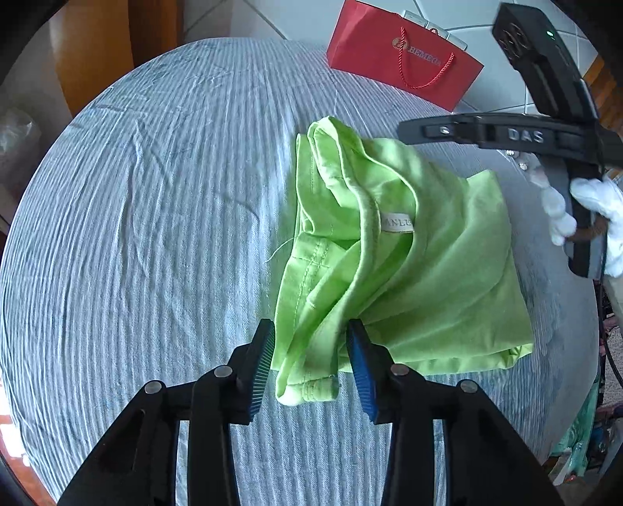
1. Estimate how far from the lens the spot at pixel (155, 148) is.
around 18.3 centimeters
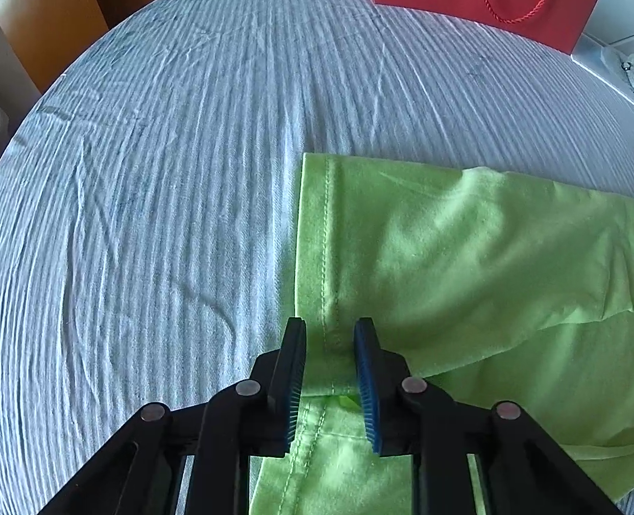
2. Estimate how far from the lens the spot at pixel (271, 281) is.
around 14.6 centimeters
